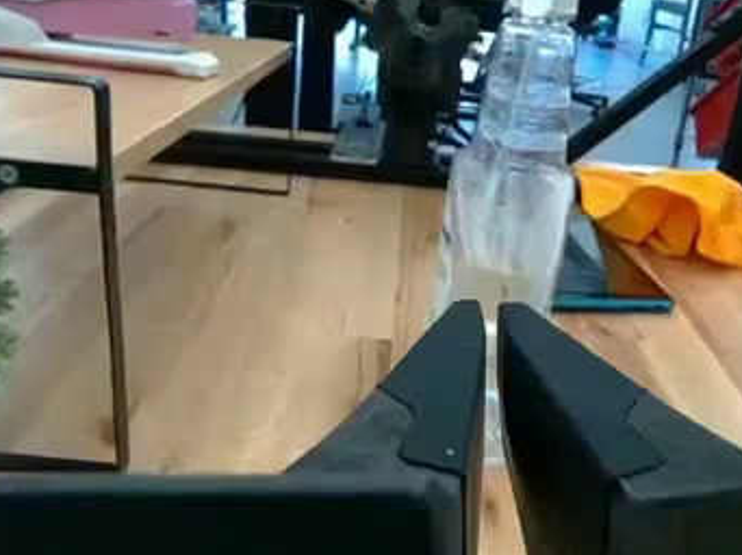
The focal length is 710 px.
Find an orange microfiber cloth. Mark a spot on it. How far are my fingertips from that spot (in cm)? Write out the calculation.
Where the fingertips would meet: at (496, 334), depth ≈ 11.0 cm
Orange microfiber cloth: at (677, 213), depth ≈ 64.1 cm
Ahead = object depth - fingertip depth = 64.1 - 11.0 = 53.1 cm
Right of the fingertips ≈ 21.5 cm
Down from the fingertips ≈ -1.8 cm
Straight-line distance = √(ahead² + right² + down²) = √(53.1² + 21.5² + (-1.8)²) = 57.3 cm
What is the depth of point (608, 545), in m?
0.059
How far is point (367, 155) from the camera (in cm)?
75.8
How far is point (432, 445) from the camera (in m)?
0.062
